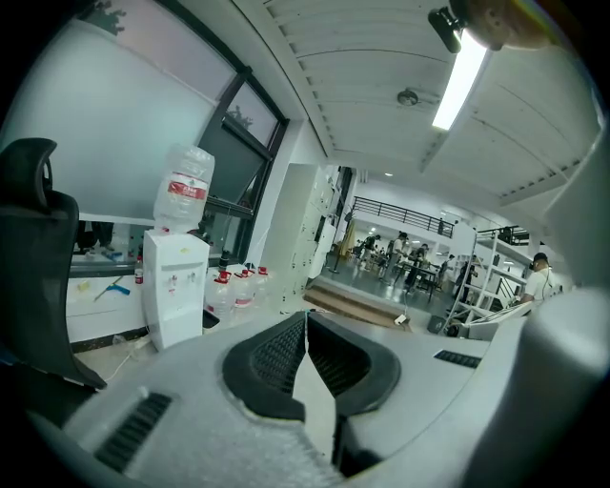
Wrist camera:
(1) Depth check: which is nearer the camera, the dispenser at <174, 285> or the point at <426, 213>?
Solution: dispenser at <174, 285>
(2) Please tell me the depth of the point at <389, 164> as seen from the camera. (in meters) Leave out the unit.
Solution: 2.329
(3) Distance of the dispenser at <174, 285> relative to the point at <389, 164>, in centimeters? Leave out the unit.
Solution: 335.4
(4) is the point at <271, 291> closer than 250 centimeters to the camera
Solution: Yes
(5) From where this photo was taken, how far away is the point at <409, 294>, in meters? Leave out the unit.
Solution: 2.922
